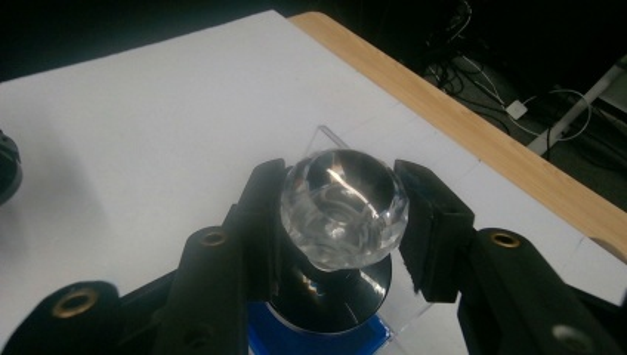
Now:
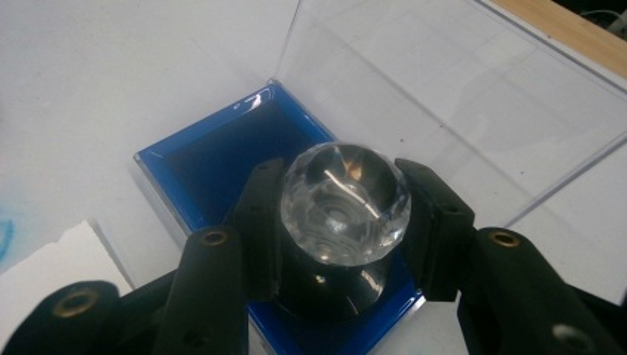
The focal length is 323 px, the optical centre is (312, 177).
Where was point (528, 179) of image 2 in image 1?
hidden
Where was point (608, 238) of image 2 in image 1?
hidden
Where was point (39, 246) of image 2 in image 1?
hidden
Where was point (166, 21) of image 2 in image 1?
[207, 149]
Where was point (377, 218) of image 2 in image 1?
moved
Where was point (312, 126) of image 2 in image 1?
hidden
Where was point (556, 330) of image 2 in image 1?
on the gripper
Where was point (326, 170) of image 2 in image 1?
moved
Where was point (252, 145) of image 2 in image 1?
hidden
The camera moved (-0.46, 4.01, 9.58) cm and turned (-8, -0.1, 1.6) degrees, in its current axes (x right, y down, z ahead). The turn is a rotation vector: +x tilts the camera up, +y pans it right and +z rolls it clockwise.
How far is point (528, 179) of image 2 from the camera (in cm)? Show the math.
In image 1: hidden, so can't triangulate
Depth ≈ 18.7 cm
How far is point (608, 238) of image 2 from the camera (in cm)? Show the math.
In image 1: hidden, so can't triangulate
Depth ≈ 17.2 cm
